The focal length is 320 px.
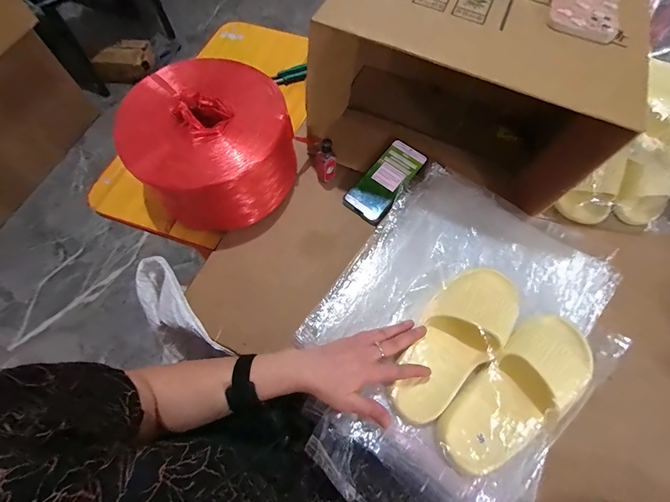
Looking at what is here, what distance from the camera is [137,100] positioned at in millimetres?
516

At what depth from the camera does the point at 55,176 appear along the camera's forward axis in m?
1.323

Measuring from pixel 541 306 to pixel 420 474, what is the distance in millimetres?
294

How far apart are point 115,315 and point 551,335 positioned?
4.342 feet

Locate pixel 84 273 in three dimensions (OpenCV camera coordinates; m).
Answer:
(-0.974, 0.086, 1.244)

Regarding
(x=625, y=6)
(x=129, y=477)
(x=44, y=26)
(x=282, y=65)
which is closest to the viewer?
(x=129, y=477)

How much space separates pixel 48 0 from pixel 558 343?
6.239 ft

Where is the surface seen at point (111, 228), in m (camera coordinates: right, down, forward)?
(-0.885, -0.089, 1.268)

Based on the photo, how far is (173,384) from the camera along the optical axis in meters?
0.403

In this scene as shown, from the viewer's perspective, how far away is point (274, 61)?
0.711 meters

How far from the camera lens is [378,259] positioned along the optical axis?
0.499 metres

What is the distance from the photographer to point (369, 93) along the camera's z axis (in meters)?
0.619

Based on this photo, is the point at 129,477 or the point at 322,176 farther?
the point at 322,176

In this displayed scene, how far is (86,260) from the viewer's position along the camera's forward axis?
4.135 ft

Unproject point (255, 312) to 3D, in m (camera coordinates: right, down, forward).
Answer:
(-0.123, 0.095, 0.494)

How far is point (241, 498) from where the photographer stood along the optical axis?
0.243 m

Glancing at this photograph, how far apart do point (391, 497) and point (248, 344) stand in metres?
0.270

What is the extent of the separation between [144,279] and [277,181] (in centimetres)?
29.1

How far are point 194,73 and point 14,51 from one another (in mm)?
1090

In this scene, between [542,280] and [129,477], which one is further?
[542,280]

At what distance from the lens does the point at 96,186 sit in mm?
586

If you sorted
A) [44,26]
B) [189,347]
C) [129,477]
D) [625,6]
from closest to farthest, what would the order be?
[129,477], [625,6], [189,347], [44,26]

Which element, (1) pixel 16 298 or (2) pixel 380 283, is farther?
(1) pixel 16 298
